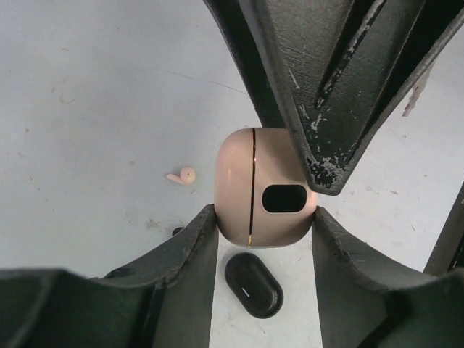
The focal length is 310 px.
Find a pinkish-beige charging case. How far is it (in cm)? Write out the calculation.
Pixel: (264, 196)
Opposite edges: (265, 128), (265, 246)
Span in the image = 246 - 128 = 118 px
True span: about 5.0 cm
Depth = focal length * true span / span in the image = 310 * 5.0 / 118 = 13.1 cm
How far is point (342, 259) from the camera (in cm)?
8.7
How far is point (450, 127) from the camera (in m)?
0.318
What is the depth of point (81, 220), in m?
0.337
